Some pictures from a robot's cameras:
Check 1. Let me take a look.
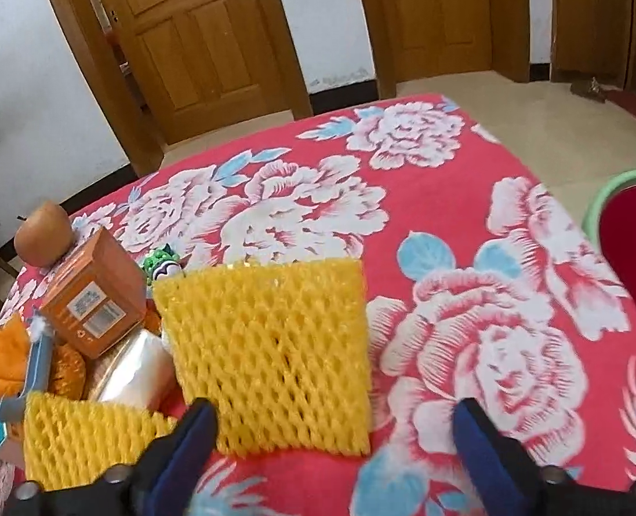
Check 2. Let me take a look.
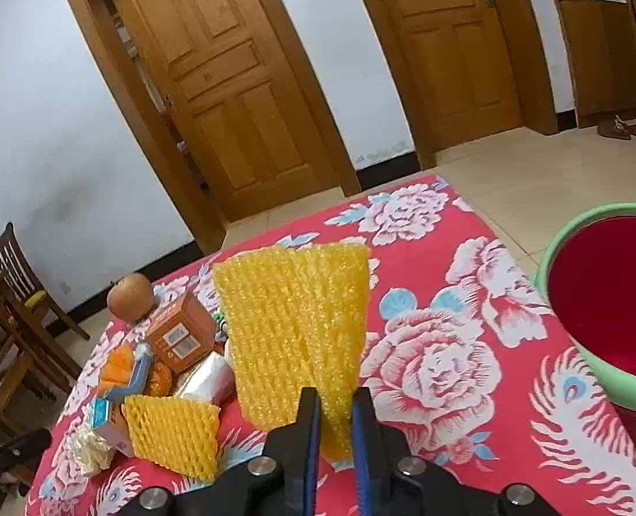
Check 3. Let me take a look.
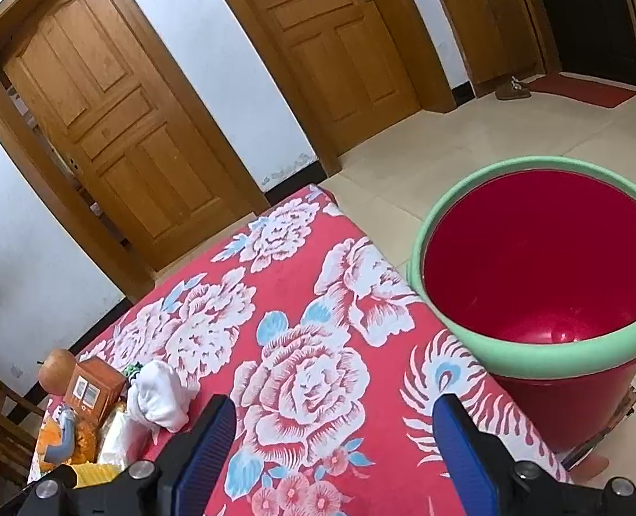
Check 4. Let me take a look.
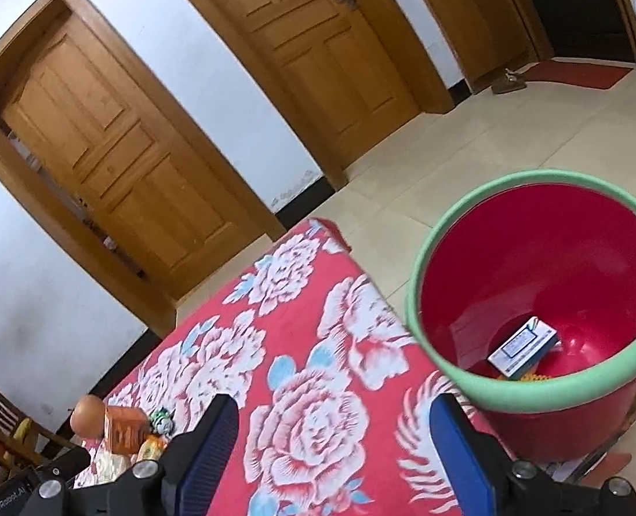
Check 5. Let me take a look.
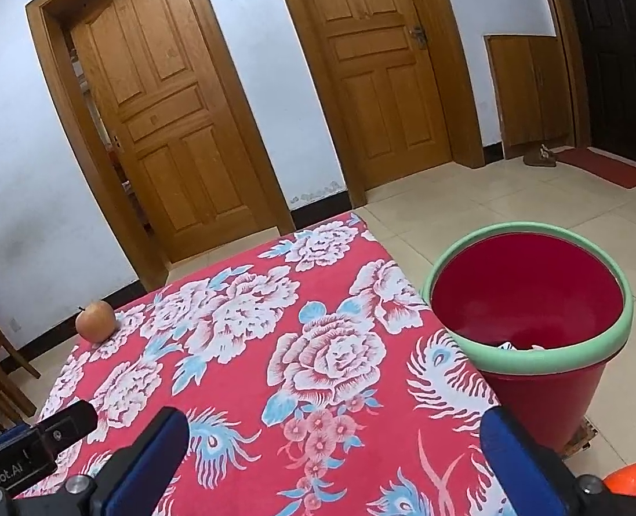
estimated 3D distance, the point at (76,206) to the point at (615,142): 3.564 metres
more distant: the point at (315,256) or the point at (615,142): The point at (615,142)
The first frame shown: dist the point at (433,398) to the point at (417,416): 0.011 metres
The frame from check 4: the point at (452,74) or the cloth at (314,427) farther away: The point at (452,74)
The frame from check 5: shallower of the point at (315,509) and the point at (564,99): The point at (315,509)
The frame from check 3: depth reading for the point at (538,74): 2.030 metres
